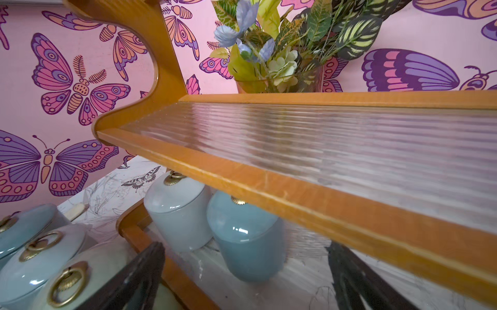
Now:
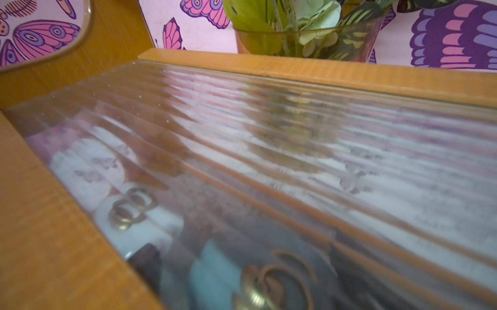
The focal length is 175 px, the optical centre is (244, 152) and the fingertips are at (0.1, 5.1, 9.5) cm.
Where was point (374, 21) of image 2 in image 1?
[316, 69]
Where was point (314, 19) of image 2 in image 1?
[280, 71]
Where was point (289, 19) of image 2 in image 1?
[266, 72]
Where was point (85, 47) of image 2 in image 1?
[153, 96]
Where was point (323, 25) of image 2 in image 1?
[286, 74]
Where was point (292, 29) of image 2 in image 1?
[268, 77]
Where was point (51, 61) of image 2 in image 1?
[137, 104]
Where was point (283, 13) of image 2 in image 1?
[263, 70]
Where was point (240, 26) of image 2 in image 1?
[239, 78]
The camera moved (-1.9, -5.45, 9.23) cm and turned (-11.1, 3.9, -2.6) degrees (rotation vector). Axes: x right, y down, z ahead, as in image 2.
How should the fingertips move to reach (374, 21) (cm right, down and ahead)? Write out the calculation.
Same point in image 1: (316, 69)
Lens distortion: small
Corrected for the turn = (316, 69) rotated by (11.1, -3.9, 2.6) degrees = (315, 29)
Shift in x = 315 - 374 = -59 px
Pixels from centre = 315 - 244 = 71 px
Depth = (focal length · move right - pixels from centre · move ahead) / shift = (175 · (-1.9) - 71 · 9.23) / (-59) = (-332.5 - 655.33) / (-59) = -987.83 / (-59) = 16.7 cm
Right of the camera ≈ 12.6 cm
Down from the camera ≈ -11.7 cm
From the fingertips = (right, down, depth) - fingertips = (12.6, -11.7, 16.7) - (0.1, 5.1, 9.5) = (12.5, -16.8, 7.2) cm
Between the fingers? no
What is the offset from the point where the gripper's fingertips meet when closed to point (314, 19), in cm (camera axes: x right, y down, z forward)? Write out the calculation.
Same point in image 1: (280, 71)
Lens distortion: small
Corrected for the turn = (280, 71) rotated by (11.1, -3.9, 2.6) degrees = (276, 28)
Shift in x = 276 - 314 = -38 px
Pixels from centre = 276 - 244 = 32 px
Depth = (focal length · move right - pixels from centre · move ahead) / shift = (175 · (-1.9) - 32 · 9.23) / (-38) = (-332.5 - 295.36) / (-38) = -627.86 / (-38) = 16.5 cm
Right of the camera ≈ 6.6 cm
Down from the camera ≈ -11.7 cm
From the fingertips = (right, down, depth) - fingertips = (6.6, -11.7, 16.5) - (0.1, 5.1, 9.5) = (6.5, -16.8, 7.0) cm
Between the fingers? no
